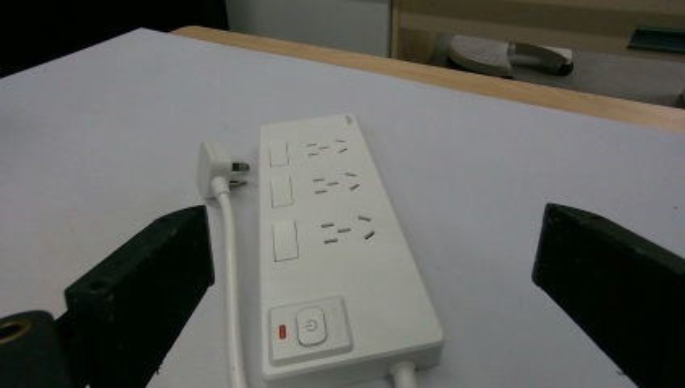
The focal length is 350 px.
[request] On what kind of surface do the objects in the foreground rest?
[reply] They rest on a pale tabletop with a wood-coloured edge.
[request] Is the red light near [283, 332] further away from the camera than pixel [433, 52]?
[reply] no
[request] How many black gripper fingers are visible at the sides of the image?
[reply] Two black gripper fingers are visible.
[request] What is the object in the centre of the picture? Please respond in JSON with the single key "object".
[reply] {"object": "power strip"}
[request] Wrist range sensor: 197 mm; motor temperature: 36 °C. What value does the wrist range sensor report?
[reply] 197 mm
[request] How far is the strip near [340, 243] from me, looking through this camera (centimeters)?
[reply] The depth is 20.2 centimetres.
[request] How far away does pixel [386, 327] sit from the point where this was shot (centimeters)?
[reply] Looks like 16.4 centimetres.
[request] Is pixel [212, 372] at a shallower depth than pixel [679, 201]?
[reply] yes
